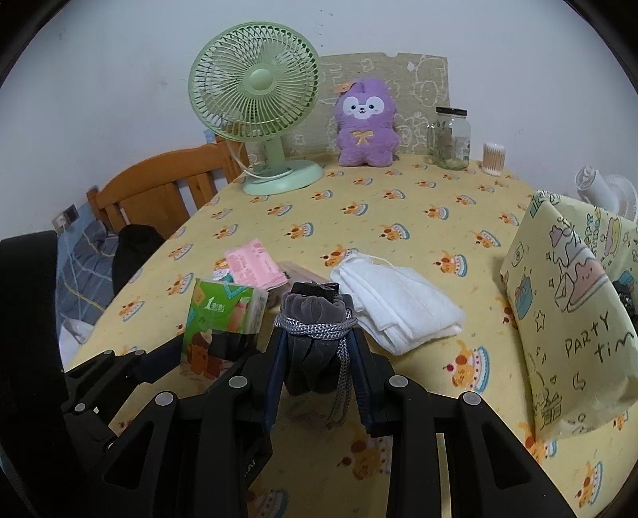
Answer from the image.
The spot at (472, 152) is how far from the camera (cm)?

48.8 cm

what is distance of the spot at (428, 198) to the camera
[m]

0.341 m

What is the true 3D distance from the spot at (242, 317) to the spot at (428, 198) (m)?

0.329 m

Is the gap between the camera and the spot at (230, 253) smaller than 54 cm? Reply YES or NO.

YES

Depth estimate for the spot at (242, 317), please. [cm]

13.7 cm

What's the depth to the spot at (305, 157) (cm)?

58.8 cm

